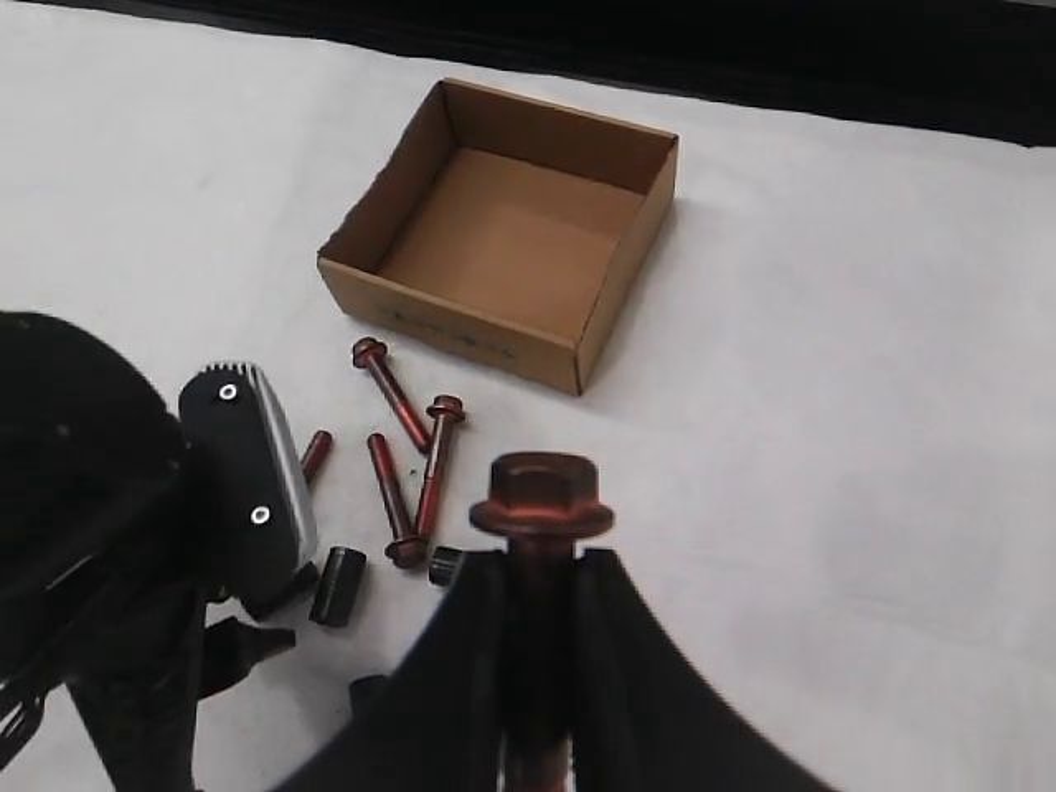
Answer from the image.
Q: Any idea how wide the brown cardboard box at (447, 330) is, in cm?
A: 15.6 centimetres
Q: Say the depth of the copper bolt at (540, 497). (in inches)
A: 4.2 inches
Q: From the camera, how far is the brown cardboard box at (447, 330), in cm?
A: 41.7 centimetres
